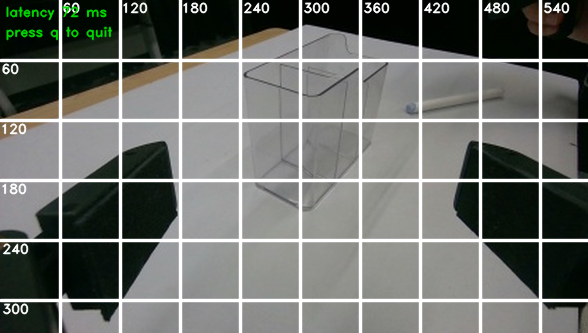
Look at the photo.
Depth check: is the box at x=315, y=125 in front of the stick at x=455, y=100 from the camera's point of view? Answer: yes
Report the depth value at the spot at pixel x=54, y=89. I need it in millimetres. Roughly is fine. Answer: I'd say 1577 millimeters.
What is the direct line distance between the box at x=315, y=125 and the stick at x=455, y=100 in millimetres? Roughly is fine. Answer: Estimated: 275 millimeters.
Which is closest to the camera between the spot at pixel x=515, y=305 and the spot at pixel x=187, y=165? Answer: The spot at pixel x=515, y=305.
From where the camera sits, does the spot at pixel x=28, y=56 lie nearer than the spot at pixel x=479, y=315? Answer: no
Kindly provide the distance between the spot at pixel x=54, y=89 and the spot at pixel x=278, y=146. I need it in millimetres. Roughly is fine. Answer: Around 1883 millimeters.
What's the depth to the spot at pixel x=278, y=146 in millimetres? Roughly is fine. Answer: Close to 227 millimeters.
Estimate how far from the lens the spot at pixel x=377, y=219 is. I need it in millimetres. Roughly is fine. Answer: Roughly 241 millimeters from the viewpoint.
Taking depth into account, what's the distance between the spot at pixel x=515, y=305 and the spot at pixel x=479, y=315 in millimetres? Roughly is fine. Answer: That's roughly 25 millimeters.
